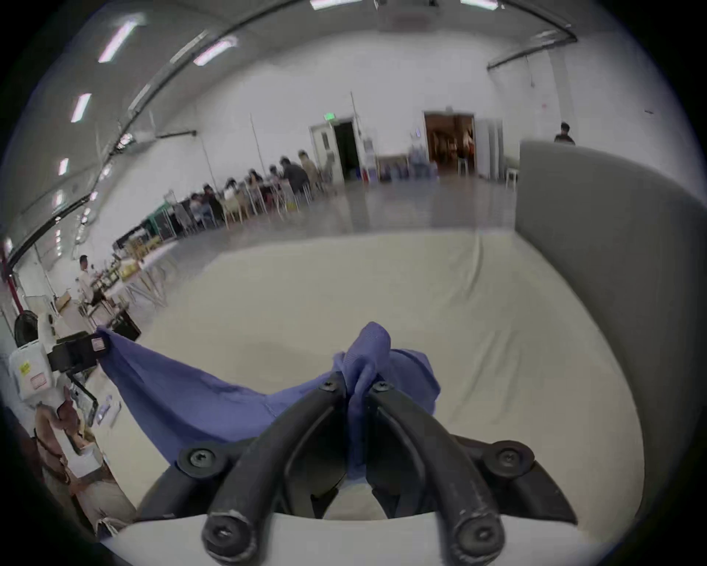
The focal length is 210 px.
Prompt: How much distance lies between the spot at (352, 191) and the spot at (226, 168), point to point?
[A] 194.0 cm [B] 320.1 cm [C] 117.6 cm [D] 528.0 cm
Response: D

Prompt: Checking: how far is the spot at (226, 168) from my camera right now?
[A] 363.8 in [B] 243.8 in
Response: B

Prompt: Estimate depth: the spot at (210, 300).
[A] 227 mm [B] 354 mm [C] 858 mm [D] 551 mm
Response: C

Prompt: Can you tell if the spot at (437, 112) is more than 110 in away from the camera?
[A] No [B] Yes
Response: B

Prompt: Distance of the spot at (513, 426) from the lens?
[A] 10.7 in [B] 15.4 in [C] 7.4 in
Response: A

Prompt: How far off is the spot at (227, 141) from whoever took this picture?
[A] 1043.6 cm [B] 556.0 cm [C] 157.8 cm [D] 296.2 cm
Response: B

